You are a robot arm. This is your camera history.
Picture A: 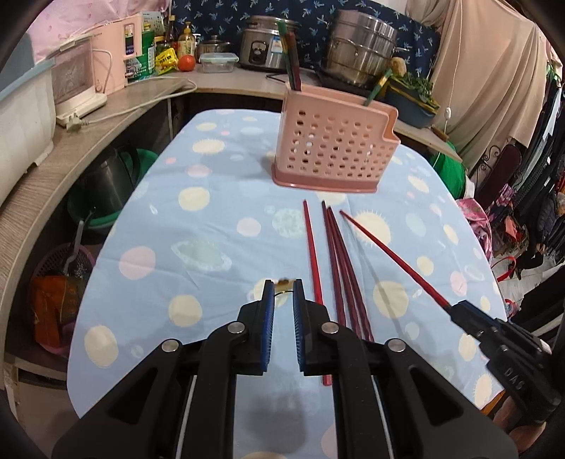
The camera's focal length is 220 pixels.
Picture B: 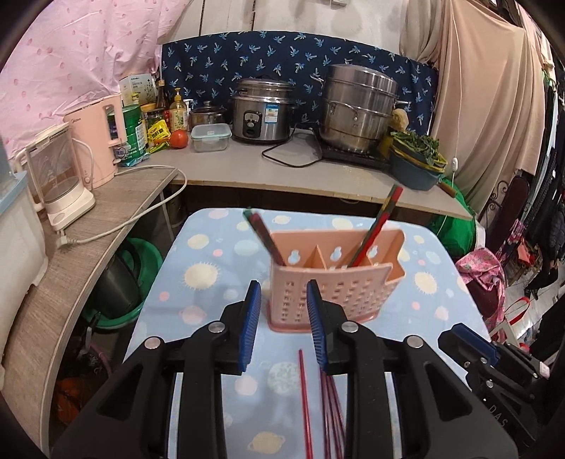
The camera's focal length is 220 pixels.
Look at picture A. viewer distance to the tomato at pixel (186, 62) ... 0.604 m
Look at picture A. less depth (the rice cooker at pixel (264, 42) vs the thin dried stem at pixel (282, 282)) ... The thin dried stem
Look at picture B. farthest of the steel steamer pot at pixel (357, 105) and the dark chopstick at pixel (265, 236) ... The steel steamer pot
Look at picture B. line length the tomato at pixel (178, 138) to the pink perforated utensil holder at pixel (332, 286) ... 0.775 m
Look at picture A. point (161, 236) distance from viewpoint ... 0.234 m
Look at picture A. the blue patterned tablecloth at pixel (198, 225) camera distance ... 0.254 m
